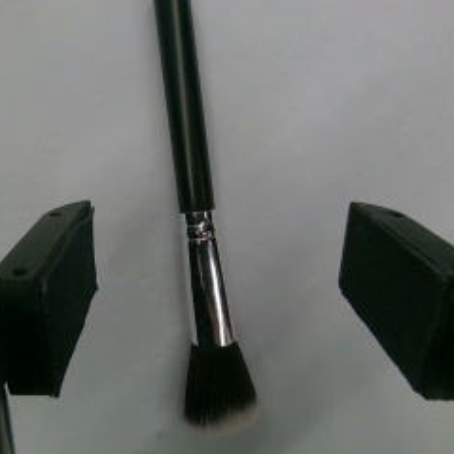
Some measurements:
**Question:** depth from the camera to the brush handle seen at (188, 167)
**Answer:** around 13.5 centimetres

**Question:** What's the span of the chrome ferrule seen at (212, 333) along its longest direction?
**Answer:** around 4.6 centimetres

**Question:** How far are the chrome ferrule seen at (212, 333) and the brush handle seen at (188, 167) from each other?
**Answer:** around 5.7 centimetres

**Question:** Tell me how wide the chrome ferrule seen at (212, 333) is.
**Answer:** around 1.1 centimetres

